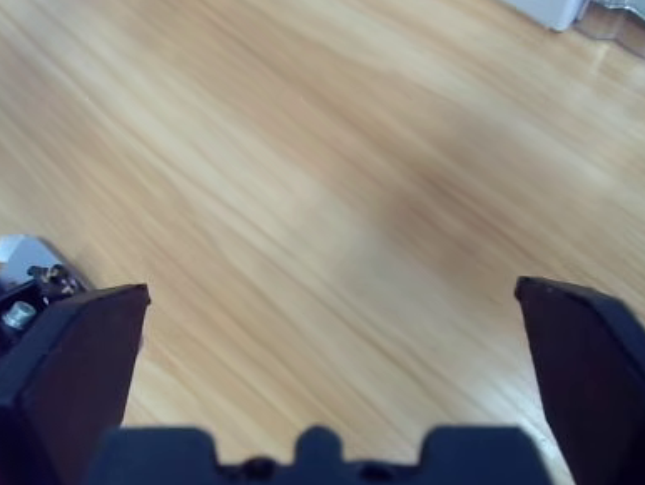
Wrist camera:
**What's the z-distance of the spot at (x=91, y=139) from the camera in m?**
0.329m.

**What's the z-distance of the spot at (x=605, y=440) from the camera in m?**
0.081m.

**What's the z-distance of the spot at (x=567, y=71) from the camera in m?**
0.261m.

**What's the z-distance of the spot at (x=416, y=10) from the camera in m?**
0.287m.

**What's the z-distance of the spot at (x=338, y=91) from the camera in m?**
0.291m.

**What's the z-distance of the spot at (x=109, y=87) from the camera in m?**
0.332m.

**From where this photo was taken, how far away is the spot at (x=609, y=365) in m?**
0.083m.

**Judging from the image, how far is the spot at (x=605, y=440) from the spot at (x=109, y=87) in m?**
0.338m.

